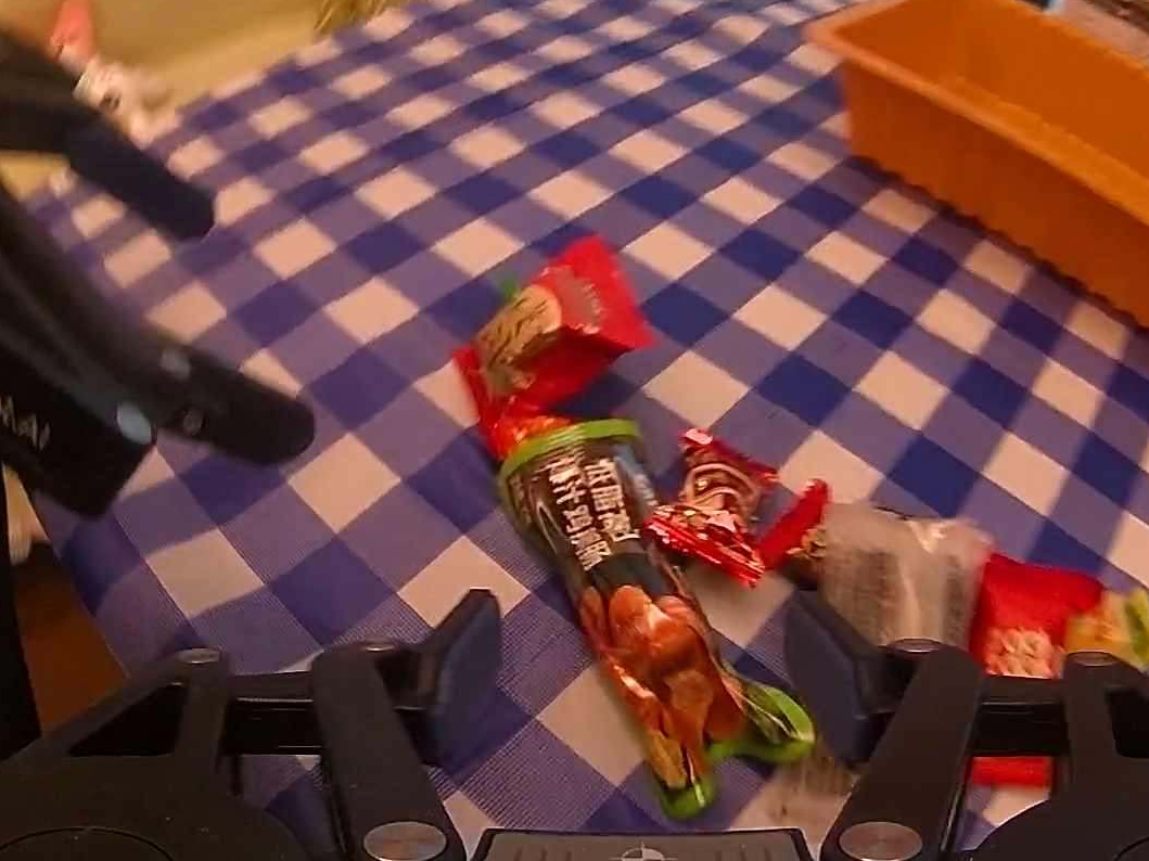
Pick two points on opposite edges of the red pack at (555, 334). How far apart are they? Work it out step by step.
Physical size ≈ 6.3 cm
Opposite edges: (473, 398), (625, 281)
Size in the image = √((625 − 473)² + (398 − 281)²) = 192 px
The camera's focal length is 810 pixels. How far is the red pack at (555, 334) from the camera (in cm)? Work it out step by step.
Distance = focal length × physical size / size in the image = 810 × 6.3 / 192 = 26.6 cm
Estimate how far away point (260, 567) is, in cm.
21.9
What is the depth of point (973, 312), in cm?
32.8
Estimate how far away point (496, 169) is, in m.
0.363
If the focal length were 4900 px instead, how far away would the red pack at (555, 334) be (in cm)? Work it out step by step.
Distance = focal length × physical size / size in the image = 4900 × 6.3 / 192 = 160.8 cm
